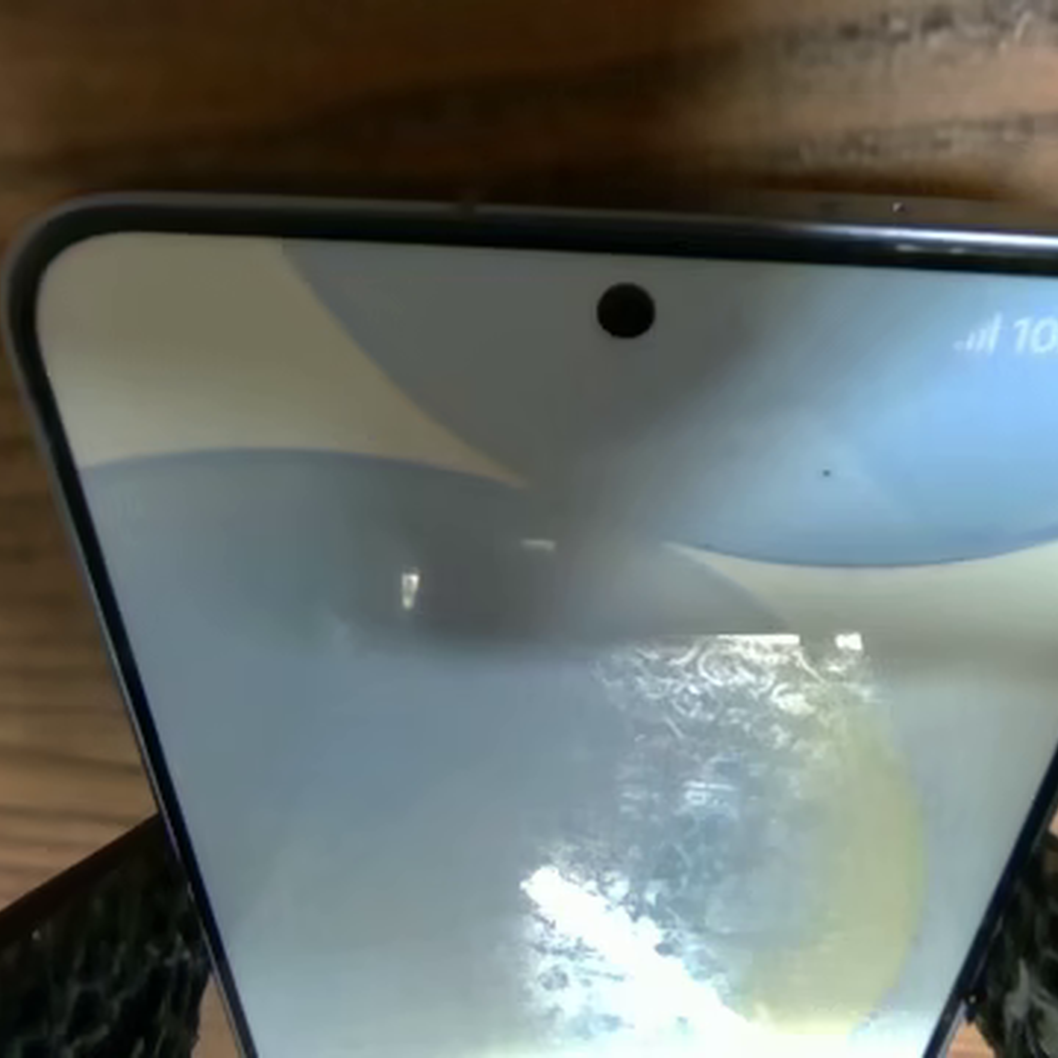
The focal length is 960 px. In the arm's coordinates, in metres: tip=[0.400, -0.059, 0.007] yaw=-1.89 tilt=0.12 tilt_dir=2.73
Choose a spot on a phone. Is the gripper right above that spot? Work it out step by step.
Phone: at (627, 524)
Where the gripper would land: (604, 868)
Offset right in the picture ~ 0.001 m
Offset up in the picture ~ 0.044 m
Picture right, in the arm's axes = (cos(yaw), sin(yaw)) = (cos(-1.89), sin(-1.89)) = (-0.314, -0.949)
Picture up, in the arm's axes = (-sin(yaw), cos(yaw)) = (0.949, -0.314)
Move = offset right * picture right + offset up * picture up = 0.001 * (-0.314, -0.949) + 0.044 * (0.949, -0.314) = (0.041, -0.015) m
New position = tip + move = (0.400, -0.059) + (0.041, -0.015) = (0.441, -0.074) m
Length of the move = sqrt(0.041**2 + (-0.015)**2) = 0.044 m
Lined up (within 0.02 m)? 0.044 >= 0.02, so no
